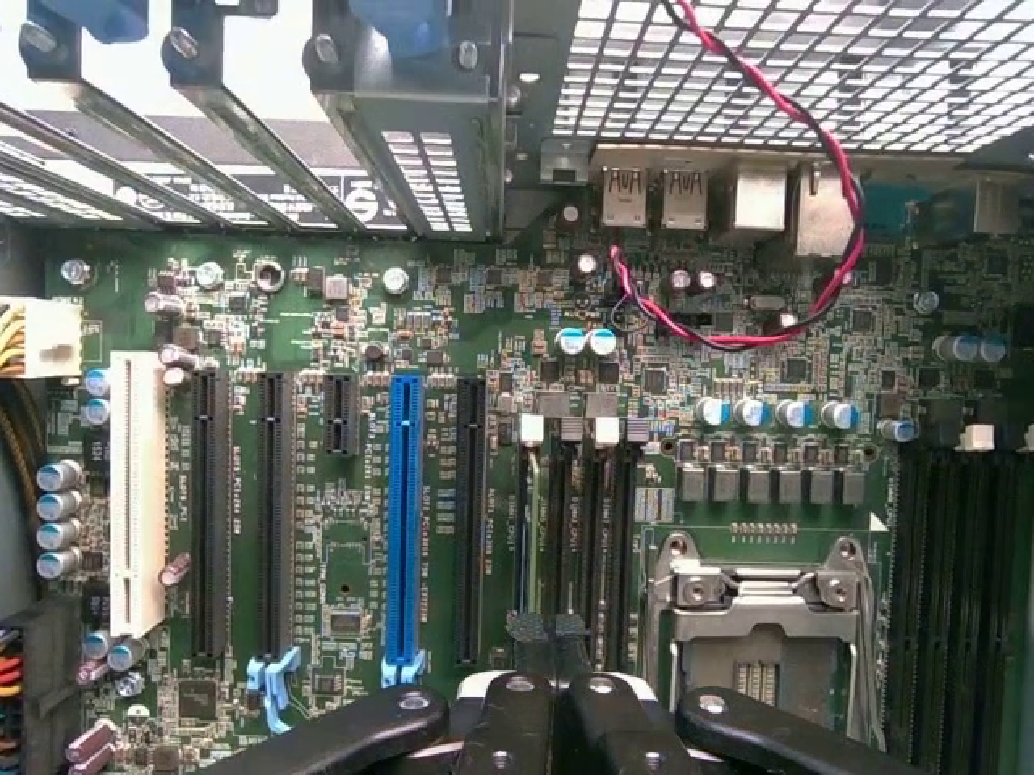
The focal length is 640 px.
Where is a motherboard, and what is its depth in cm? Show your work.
Pixel: (367, 459)
Edge pixels: (76, 503), (1023, 485)
Apparent span = √((1023 - 76)² + (503 - 485)²) = 947 px
Actual span ≈ 30.7 cm
Distance from the camera = focal length · actual span / apparent span = 640 · 30.7 / 947 = 20.7 cm
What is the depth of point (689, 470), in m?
0.200
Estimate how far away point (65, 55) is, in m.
0.091
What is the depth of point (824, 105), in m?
0.139
